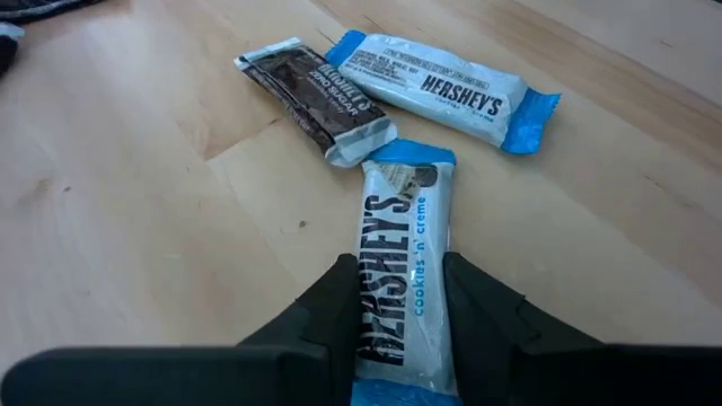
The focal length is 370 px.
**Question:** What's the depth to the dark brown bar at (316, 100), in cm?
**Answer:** About 14 cm.

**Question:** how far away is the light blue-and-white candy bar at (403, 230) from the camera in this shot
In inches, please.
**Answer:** 4 in, roughly.

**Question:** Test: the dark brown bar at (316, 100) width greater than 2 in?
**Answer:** no

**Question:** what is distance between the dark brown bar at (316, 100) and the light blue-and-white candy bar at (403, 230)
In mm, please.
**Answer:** Estimated: 61 mm.

